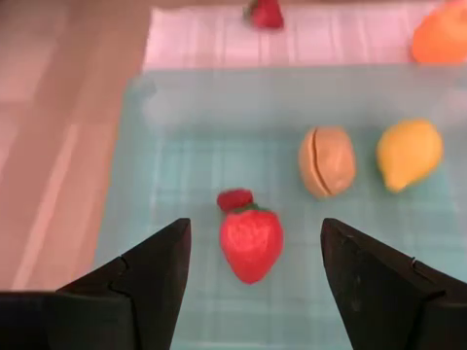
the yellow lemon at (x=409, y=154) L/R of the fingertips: right
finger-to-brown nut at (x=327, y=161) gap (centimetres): 13
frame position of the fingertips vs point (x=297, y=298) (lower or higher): higher
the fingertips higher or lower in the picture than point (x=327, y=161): lower
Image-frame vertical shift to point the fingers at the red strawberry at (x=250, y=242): down
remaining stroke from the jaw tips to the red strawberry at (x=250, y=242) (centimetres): 7
